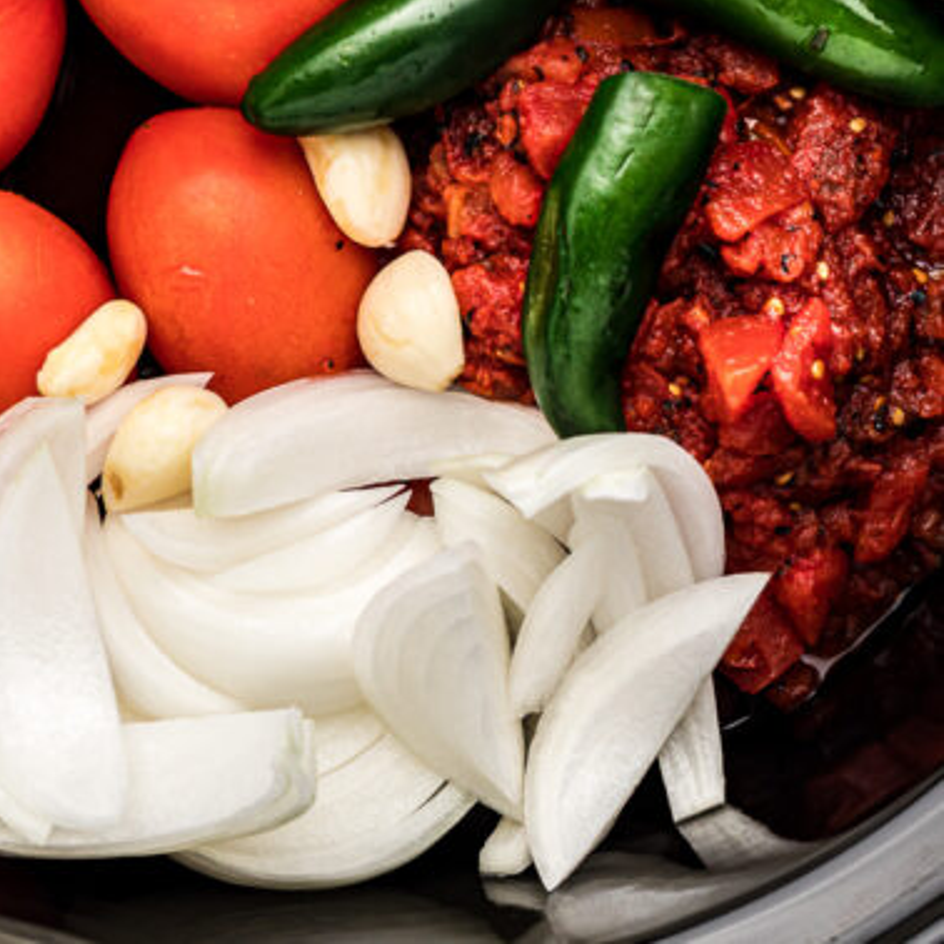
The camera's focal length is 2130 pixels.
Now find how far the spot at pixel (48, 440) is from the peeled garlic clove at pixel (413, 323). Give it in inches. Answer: 2.7 in
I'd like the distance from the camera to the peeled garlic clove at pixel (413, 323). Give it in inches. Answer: 15.2 in
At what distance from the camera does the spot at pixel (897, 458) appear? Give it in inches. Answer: 15.3 in
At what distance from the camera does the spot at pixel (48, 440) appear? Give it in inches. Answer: 15.1 in
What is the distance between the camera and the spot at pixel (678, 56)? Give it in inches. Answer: 15.3 in
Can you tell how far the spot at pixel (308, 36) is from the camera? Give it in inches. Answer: 15.2 in
